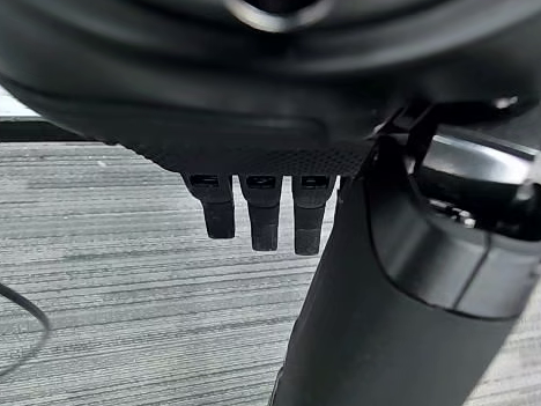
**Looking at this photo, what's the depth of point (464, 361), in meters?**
0.059 m

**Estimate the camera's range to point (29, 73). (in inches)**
2.2 in

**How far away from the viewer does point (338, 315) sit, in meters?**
0.067 m

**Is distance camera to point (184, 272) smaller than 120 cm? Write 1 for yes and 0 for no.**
1

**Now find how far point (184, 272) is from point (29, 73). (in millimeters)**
488 mm

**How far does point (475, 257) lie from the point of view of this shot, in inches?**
2.0 in

